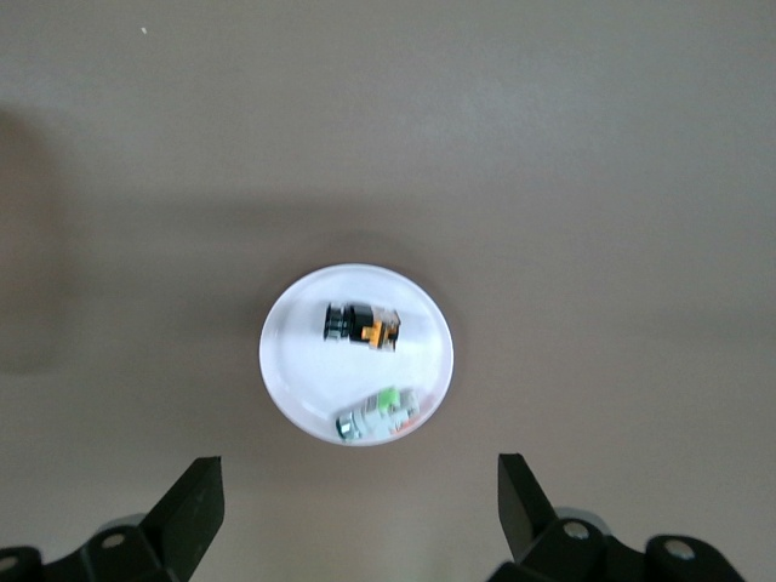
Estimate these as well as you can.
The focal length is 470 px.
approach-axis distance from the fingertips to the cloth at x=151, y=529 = not in view
